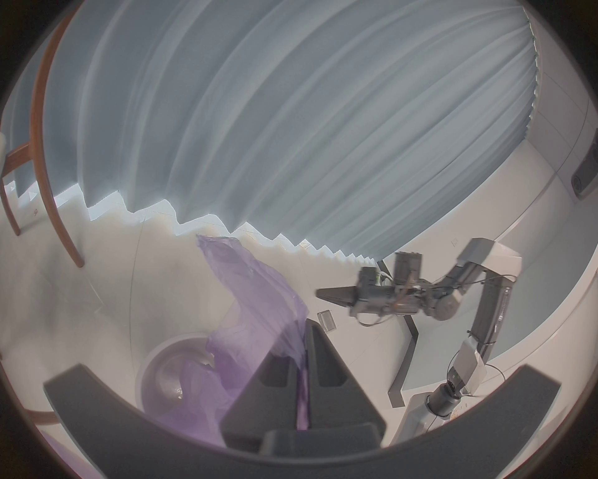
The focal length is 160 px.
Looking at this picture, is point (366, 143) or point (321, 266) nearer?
point (366, 143)

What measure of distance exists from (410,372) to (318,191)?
4.704 feet

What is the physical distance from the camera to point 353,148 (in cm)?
51.4

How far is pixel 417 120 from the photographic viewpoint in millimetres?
455

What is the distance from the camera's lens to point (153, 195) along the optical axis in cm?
45.5

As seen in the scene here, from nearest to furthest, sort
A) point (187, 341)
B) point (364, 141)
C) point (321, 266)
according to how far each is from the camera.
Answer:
point (187, 341)
point (364, 141)
point (321, 266)

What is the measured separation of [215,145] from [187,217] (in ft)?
1.061

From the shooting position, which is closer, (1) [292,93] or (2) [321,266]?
(1) [292,93]

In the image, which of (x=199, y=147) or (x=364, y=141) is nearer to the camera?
(x=199, y=147)

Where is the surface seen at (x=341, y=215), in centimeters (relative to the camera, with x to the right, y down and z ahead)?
(23.9, -14.2, 89.0)

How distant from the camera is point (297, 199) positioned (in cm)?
66.4

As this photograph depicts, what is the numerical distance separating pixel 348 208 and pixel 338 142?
410 mm

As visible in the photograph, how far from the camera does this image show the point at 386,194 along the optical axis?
0.807 meters

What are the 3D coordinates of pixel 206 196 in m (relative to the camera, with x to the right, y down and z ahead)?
(-0.347, -0.163, 0.543)

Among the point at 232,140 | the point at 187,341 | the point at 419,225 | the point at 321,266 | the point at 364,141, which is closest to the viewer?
the point at 187,341

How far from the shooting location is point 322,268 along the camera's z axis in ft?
3.475

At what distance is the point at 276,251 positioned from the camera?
877mm

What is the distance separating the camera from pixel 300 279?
0.878m

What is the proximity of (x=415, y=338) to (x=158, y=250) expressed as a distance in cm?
231.0

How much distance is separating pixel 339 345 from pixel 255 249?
66.5 cm

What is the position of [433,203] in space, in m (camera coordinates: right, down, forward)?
(1.082, -0.299, 1.055)

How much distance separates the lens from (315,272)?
1.003 m

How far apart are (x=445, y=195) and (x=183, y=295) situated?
181.8 cm
